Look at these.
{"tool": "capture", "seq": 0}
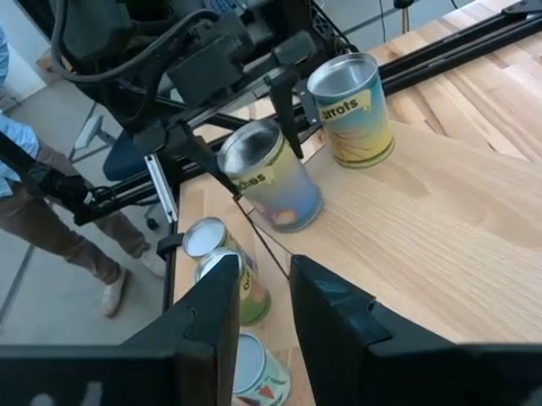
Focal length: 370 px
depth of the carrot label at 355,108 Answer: Depth: 35.1 centimetres.
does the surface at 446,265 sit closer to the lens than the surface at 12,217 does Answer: Yes.
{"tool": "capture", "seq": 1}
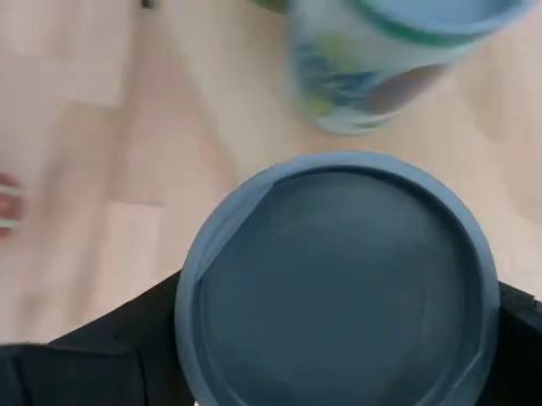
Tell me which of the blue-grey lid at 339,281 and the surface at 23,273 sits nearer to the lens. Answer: The blue-grey lid at 339,281 is closest.
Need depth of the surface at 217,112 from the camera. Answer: Looks like 31.8 centimetres.
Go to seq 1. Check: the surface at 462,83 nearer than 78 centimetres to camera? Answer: Yes.
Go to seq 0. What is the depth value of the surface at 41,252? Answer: I'd say 234.4 centimetres.
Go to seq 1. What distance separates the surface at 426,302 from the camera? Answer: Roughly 7.8 centimetres from the viewpoint.
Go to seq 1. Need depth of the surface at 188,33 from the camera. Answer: The depth is 32.5 centimetres.
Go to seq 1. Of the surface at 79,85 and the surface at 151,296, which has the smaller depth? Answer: It looks like the surface at 151,296 is nearer.
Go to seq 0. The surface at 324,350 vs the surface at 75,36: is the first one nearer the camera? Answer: Yes.
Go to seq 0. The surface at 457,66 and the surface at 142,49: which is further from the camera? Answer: It would be the surface at 457,66.
